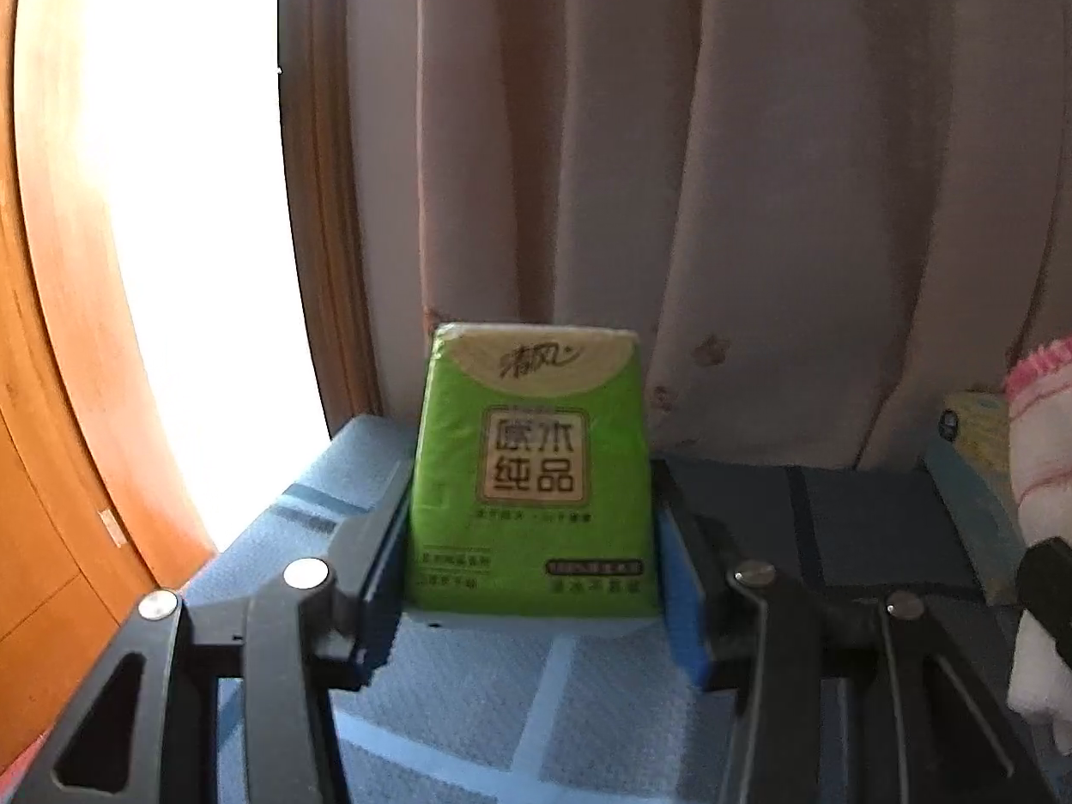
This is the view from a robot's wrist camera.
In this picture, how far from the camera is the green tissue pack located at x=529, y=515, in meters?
0.097
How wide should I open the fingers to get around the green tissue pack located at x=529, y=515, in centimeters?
4.8
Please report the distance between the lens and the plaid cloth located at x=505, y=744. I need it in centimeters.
13.8
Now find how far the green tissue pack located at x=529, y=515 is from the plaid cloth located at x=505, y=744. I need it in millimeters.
110
